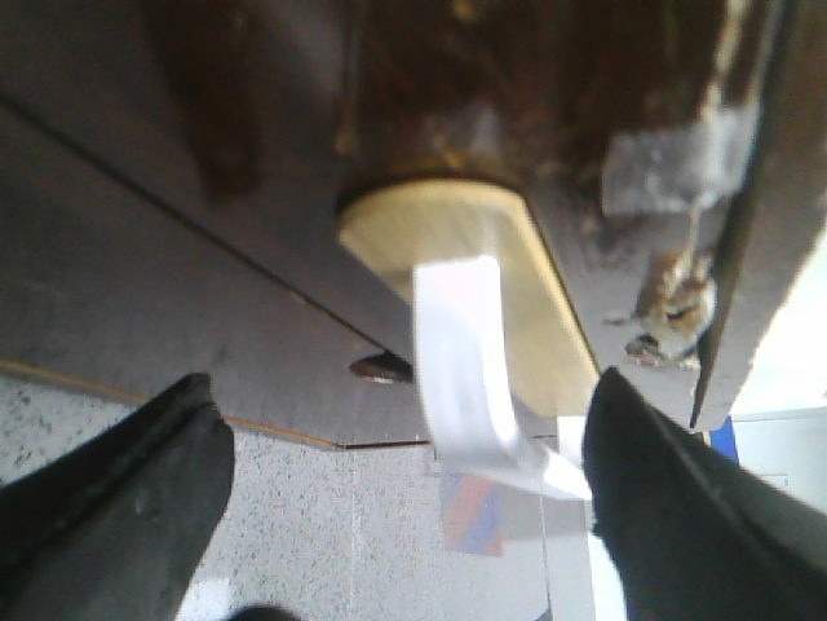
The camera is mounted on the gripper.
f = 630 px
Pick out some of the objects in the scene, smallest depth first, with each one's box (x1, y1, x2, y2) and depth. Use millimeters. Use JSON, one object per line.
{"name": "beige wooden block", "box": [340, 179, 598, 417], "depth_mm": 98}
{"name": "white metal handle", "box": [412, 256, 591, 499], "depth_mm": 101}

